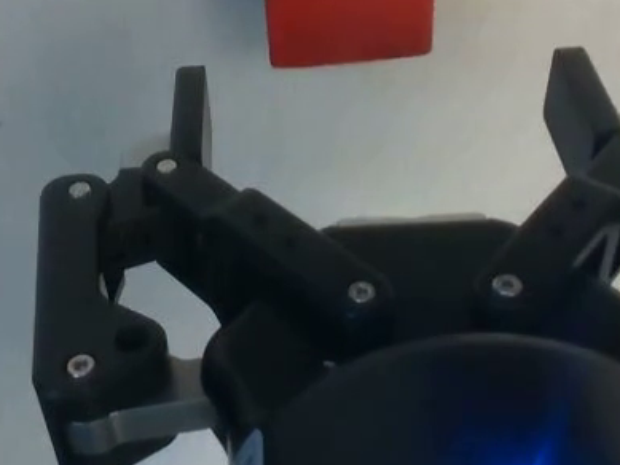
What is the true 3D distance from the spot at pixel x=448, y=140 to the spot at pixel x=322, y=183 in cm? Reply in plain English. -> Straight line: 5.3 cm.
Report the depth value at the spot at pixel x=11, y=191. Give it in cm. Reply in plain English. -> The spot at pixel x=11, y=191 sits about 39.0 cm away.
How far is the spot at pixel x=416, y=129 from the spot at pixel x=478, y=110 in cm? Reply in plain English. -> Roughly 2.5 cm in a straight line.
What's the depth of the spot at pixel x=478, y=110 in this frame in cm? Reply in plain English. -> It's about 37.6 cm away.
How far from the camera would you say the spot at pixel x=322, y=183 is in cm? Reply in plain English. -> 39.8 cm from the camera.
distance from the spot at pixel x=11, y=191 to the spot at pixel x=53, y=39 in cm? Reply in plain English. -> I get 7.9 cm.
